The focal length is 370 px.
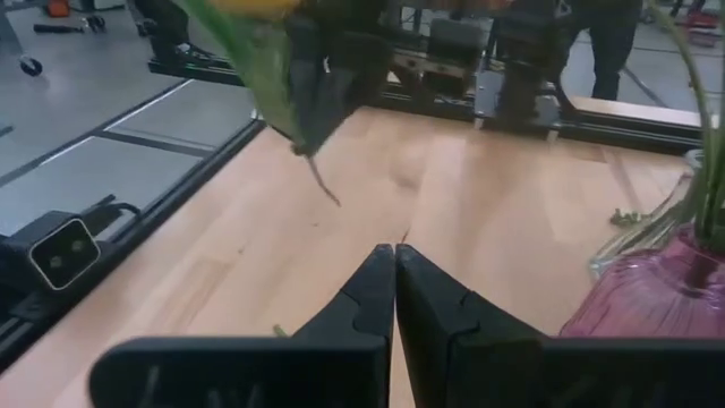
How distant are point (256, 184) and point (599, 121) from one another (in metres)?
0.50

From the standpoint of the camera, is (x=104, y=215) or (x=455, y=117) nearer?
(x=104, y=215)

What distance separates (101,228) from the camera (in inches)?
12.11

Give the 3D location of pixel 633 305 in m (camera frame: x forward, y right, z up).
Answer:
(0.200, 0.149, -0.057)

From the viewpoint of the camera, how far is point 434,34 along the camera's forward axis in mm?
215

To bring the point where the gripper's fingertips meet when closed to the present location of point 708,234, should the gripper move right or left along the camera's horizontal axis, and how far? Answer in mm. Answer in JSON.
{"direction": "right", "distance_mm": 158}

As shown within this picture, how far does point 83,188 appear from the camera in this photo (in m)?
1.58

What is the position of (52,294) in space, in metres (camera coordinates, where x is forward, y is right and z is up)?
(0.271, -0.229, -0.069)

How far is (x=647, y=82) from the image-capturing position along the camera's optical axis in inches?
116.57

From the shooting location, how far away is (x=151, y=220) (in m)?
0.36

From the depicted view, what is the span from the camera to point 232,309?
0.942ft

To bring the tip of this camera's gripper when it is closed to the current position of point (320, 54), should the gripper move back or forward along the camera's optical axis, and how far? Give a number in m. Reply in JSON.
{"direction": "forward", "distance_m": 0.107}

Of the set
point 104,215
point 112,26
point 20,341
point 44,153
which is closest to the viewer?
point 20,341

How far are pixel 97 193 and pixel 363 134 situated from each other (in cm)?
153.7

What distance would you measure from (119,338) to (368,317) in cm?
27.7

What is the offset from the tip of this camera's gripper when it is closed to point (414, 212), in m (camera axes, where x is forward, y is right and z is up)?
(0.282, 0.044, 0.007)

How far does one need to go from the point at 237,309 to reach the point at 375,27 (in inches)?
8.89

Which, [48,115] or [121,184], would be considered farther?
[48,115]

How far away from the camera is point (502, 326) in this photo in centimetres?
6.2

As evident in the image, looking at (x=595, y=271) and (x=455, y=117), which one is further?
(x=455, y=117)

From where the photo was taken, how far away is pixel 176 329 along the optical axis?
0.892ft

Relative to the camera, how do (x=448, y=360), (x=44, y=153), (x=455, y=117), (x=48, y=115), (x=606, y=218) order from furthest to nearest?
(x=48, y=115)
(x=44, y=153)
(x=455, y=117)
(x=606, y=218)
(x=448, y=360)

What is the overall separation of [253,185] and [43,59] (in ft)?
11.27

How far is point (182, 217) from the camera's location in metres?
0.37

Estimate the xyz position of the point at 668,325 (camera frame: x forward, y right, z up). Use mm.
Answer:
(190, 159, -65)

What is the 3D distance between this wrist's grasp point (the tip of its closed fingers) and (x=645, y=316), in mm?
171

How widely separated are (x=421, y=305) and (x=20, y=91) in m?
3.21
